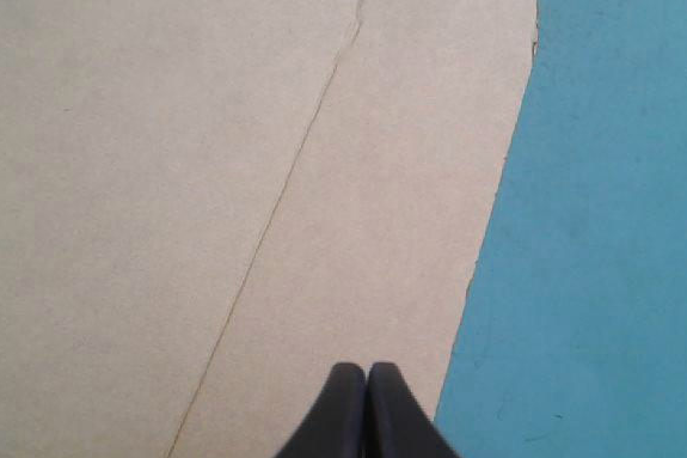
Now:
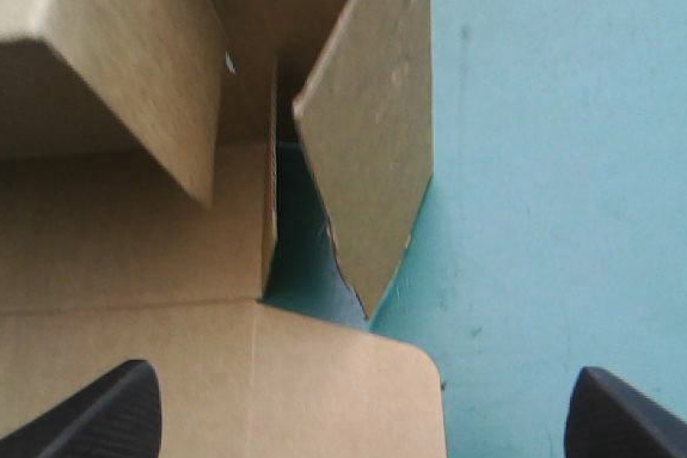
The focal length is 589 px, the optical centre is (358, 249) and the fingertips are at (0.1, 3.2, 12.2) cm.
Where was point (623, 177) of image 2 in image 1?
[588, 199]
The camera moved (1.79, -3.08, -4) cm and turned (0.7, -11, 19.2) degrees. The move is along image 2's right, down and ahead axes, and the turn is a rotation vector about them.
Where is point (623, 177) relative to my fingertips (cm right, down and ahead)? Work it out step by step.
Same point in image 1: (588, 199)
Lens distortion: small
Corrected for the turn = (588, 199) rotated by (-0.7, 11, -19.2) degrees = (696, 102)
Parallax in y = 102 - 177 = -75 px
Pixels from centre = 102 - 249 = -147 px
Depth = (focal length × move down - pixels from centre × move ahead) / parallax = (589 × (-3.08) - (-147) × (-4)) / (-75) = (-1814.12 - 588) / (-75) = -2402.12 / (-75) = 32.0 cm
Right of the camera = (x - centre x) × depth / focal length = (623 - 358) × 32.0 / 589 = 14.4 cm
Down from the camera = (y - centre y) × depth / focal length = (177 - 249) × 32.0 / 589 = -3.9 cm
Offset = (right, down, depth) - fingertips = (14.4, -3.9, 32.0) - (0.1, 3.2, 12.2) = (14.3, -7.1, 19.8) cm
Between the fingers? no
